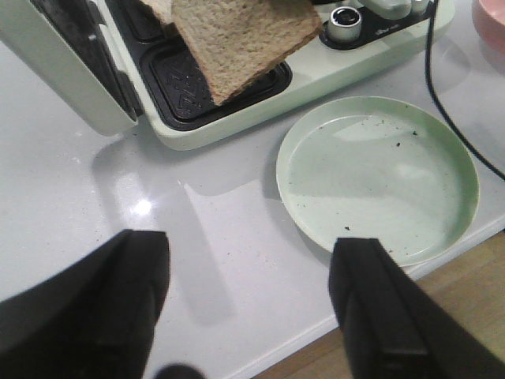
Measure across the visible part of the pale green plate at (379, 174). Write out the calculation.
Physical size ≈ 18.3 cm
Opposite edges: (277, 158), (478, 199)
Size in the image = √((478 - 277)² + (199 - 158)²) = 205 px
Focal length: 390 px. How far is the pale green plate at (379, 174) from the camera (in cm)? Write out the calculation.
Depth = focal length · physical size / size in the image = 390 · 18.3 / 205 = 34.8 cm
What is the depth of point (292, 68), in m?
0.386
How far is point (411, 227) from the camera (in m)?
0.352
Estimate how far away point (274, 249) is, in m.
0.354
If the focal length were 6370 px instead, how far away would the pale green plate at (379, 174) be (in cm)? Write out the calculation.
Depth = focal length · physical size / size in the image = 6370 · 18.3 / 205 = 568.6 cm
